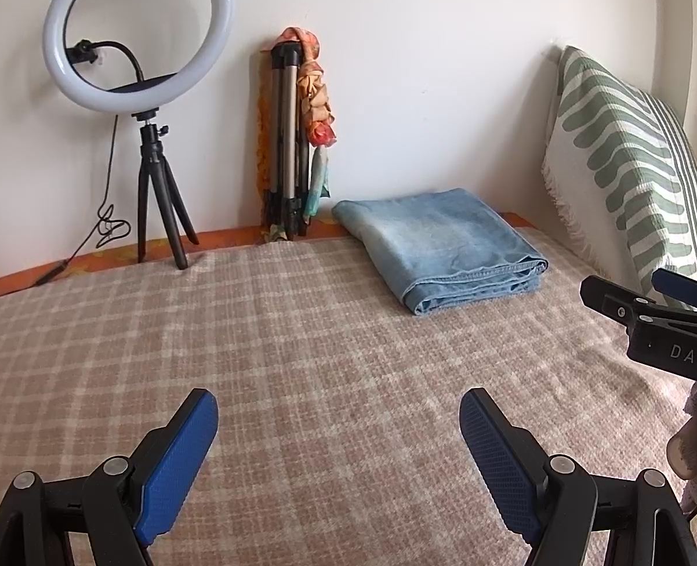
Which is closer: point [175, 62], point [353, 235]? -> That would be point [175, 62].
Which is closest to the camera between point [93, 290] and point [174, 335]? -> Should be point [174, 335].
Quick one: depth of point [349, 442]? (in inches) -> 10.5 inches or so.
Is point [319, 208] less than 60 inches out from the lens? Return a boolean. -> True
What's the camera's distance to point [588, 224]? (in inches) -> 22.3 inches, roughly.
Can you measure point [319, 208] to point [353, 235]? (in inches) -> approx 3.4 inches
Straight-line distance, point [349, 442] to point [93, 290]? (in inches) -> About 15.7 inches, straight-line.
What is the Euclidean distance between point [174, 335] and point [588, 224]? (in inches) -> Roughly 27.7 inches.
